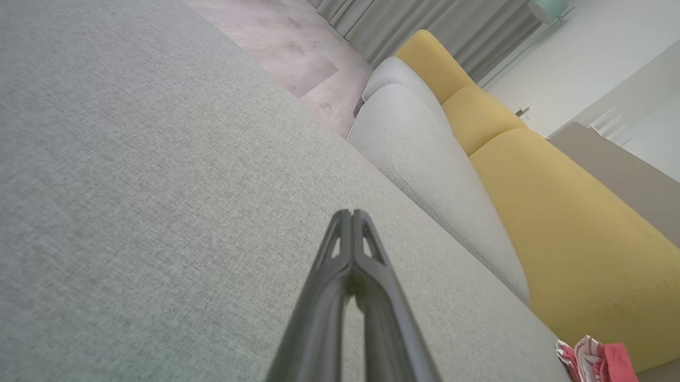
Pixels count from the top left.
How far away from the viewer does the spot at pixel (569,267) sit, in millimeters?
It's 770 mm away.
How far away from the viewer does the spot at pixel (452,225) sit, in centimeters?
Somewhere near 64.9 cm.
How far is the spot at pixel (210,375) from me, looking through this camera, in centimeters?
12.7 cm.
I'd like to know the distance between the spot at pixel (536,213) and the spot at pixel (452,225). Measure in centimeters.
The distance is about 54.7 cm.
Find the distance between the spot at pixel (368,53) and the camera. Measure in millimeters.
Close to 3409 mm.
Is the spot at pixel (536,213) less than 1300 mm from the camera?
yes
